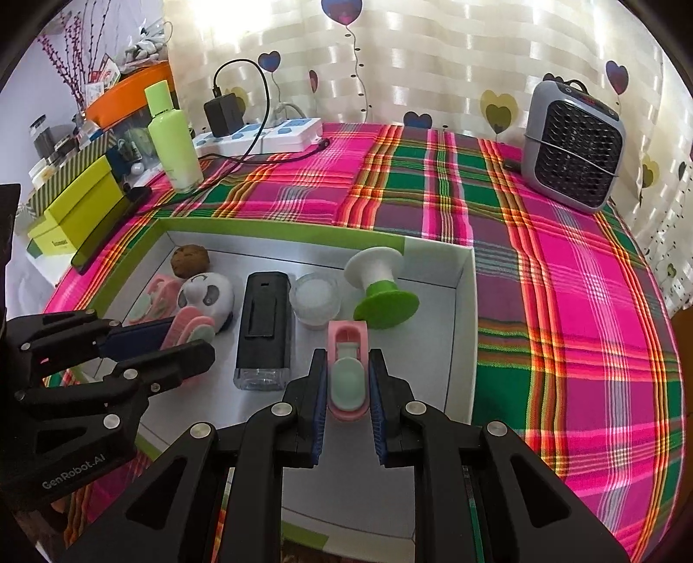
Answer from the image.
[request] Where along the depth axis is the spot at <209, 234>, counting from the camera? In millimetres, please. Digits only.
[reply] 179
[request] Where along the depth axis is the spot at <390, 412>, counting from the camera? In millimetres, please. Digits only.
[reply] 77
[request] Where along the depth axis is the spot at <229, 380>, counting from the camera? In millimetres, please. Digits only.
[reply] 132
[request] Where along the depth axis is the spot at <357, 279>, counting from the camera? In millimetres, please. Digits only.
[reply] 139
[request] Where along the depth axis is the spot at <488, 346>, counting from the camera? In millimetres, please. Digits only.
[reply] 131
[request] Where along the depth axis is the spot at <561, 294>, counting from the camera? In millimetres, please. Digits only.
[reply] 144
